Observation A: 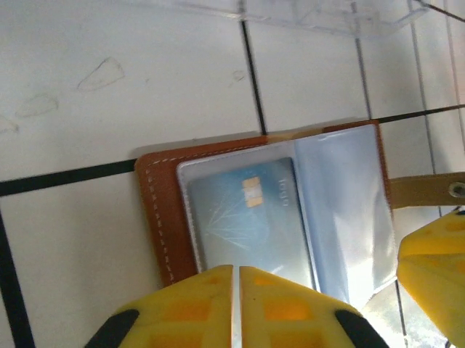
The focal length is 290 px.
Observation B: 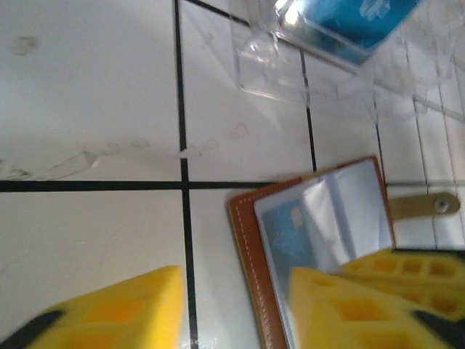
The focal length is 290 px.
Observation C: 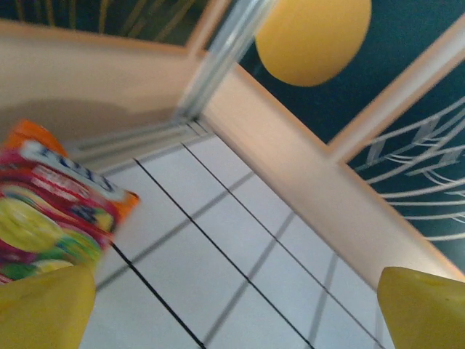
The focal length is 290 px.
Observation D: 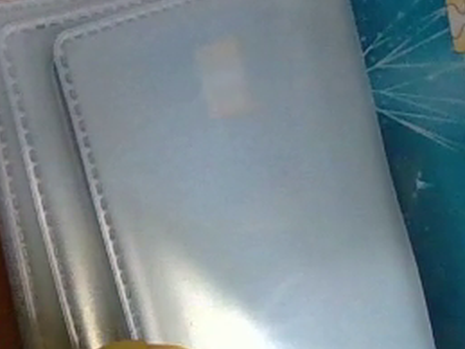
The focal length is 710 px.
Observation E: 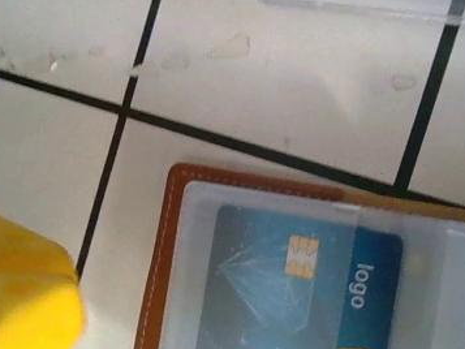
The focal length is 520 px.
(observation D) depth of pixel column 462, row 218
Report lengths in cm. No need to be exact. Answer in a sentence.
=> Pixel column 462, row 218 has a depth from the camera of 13 centimeters.
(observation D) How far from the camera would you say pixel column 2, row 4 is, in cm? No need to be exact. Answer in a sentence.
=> Relative to the camera, pixel column 2, row 4 sits at a depth of 8 centimeters.
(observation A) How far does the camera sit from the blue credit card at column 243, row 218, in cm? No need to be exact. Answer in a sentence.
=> From where the picture was taken, the blue credit card at column 243, row 218 is about 11 centimeters away.
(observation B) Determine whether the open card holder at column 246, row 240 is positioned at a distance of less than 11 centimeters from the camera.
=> no
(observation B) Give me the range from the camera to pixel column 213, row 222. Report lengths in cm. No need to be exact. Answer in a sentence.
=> Looking through the camera, pixel column 213, row 222 is about 14 centimeters away.
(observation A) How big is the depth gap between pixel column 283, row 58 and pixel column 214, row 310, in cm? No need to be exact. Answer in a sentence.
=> The distance from the camera to pixel column 283, row 58 exceeds that to pixel column 214, row 310 by 8 centimeters.
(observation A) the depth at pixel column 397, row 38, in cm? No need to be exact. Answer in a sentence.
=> The distance from the camera to pixel column 397, row 38 is 22 centimeters.
